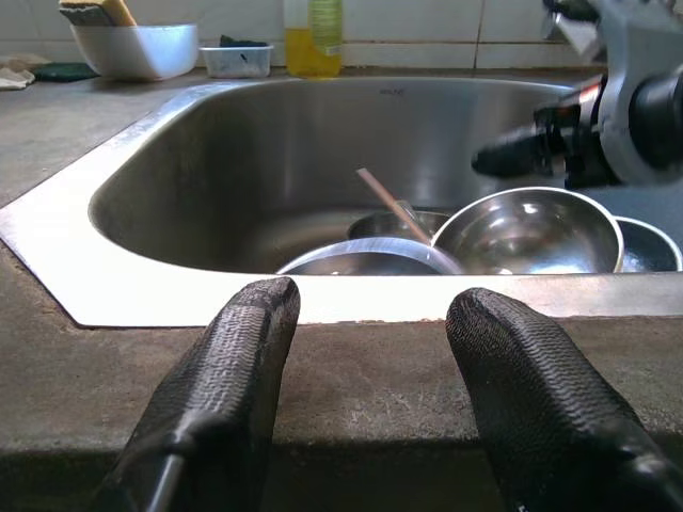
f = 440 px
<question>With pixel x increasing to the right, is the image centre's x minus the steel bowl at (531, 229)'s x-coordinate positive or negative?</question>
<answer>Negative</answer>
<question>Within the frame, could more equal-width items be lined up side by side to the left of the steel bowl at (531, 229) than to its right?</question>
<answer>Yes</answer>
